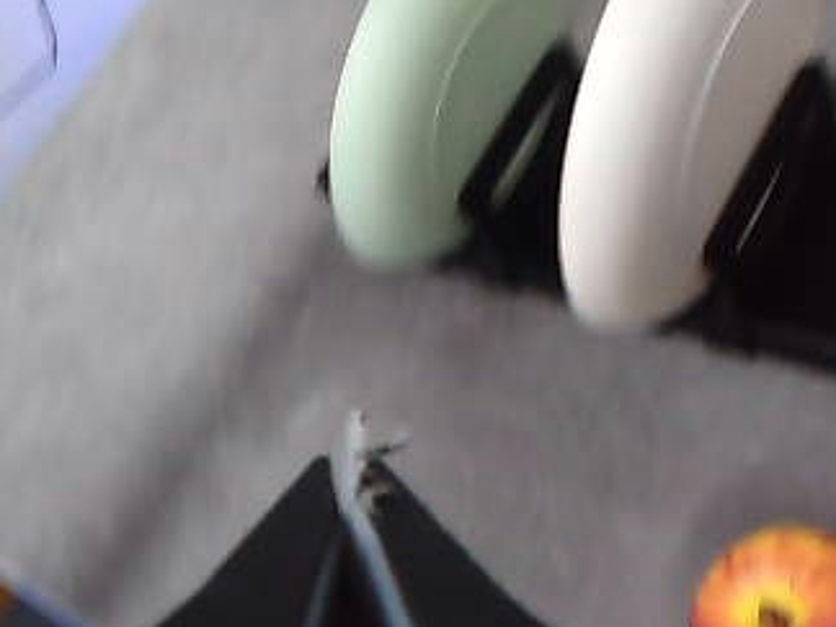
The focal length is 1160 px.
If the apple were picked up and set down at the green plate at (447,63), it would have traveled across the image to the left.
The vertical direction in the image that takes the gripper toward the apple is down.
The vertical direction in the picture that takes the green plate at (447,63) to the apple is down.
